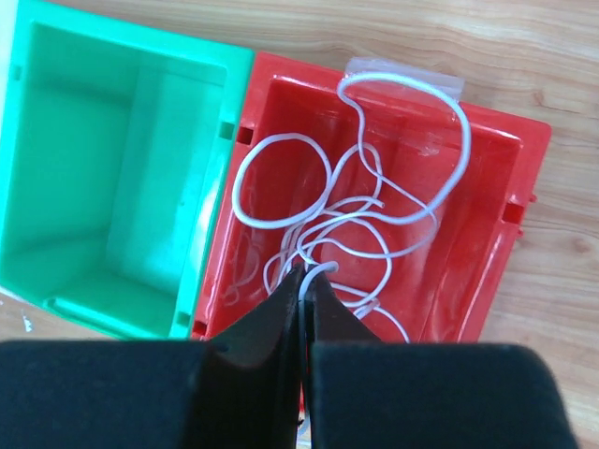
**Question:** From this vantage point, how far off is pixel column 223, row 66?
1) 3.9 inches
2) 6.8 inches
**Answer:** 2)

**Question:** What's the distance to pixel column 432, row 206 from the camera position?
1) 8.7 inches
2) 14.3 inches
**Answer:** 1)

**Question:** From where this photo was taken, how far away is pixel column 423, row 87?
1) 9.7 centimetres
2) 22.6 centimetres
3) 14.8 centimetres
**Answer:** 3)

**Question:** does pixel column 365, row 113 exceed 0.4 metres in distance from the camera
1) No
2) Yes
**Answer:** 1)

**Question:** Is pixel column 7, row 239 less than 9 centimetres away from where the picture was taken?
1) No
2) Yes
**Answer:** 1)

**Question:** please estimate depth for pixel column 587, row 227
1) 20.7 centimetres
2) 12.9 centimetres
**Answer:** 1)

